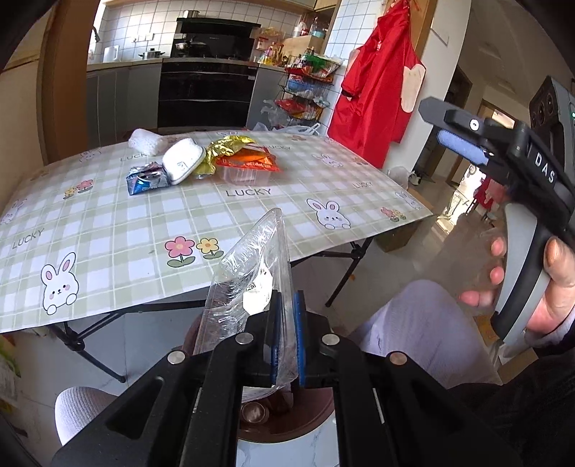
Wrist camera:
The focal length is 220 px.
Depth reading at the white pouch at (183, 160)?
Options: 36 cm | 54 cm | 80 cm
-> 36 cm
I'd like the distance from the camera to the brown trash bin at (287, 420).
Options: 17 cm | 9 cm | 31 cm | 5 cm
-> 31 cm
Depth estimate for the orange wrapper at (248, 160), please.
Options: 65 cm | 41 cm | 104 cm
-> 41 cm
Is it the case that the blue crushed packet at (147, 179) lies farther from the camera than the spot at pixel (371, 143)?
Options: Yes | No
-> No
How far back from the lens is the spot at pixel (334, 350)?
Options: 7 cm | 10 cm | 5 cm | 15 cm
-> 7 cm
What's the distance between the blue crushed packet at (147, 179) and the brown trash bin at (287, 420)?
Options: 33 cm | 51 cm
-> 51 cm
Depth reading at the spot at pixel (105, 188)?
Options: 33 cm | 19 cm
-> 33 cm
So how far is the orange wrapper at (248, 160) from the white pouch at (183, 160)?
Options: 9 cm | 13 cm
-> 13 cm
